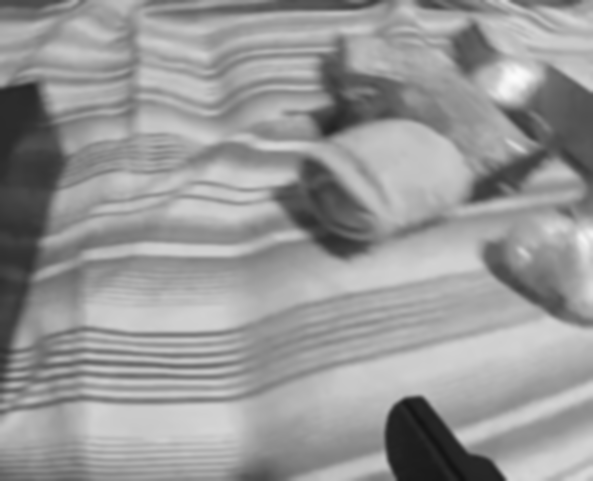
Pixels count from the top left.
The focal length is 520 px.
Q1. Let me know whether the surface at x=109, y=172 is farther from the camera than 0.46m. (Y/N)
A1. N

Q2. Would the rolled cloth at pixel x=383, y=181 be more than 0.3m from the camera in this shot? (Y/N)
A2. N

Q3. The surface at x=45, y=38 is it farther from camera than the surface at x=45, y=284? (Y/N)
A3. Y

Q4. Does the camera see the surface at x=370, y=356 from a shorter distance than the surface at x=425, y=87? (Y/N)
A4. Y

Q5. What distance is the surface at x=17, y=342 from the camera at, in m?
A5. around 0.196m

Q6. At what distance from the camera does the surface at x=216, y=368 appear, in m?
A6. around 0.197m

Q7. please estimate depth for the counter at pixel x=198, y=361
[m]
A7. around 0.197m

